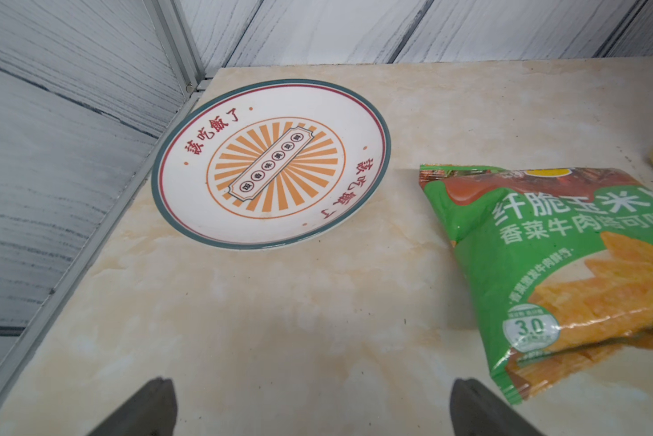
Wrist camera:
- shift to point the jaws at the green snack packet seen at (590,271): Right: 13 centimetres and up: 1 centimetre.
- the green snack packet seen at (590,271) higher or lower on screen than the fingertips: Higher.
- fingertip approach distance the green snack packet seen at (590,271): 4 centimetres.
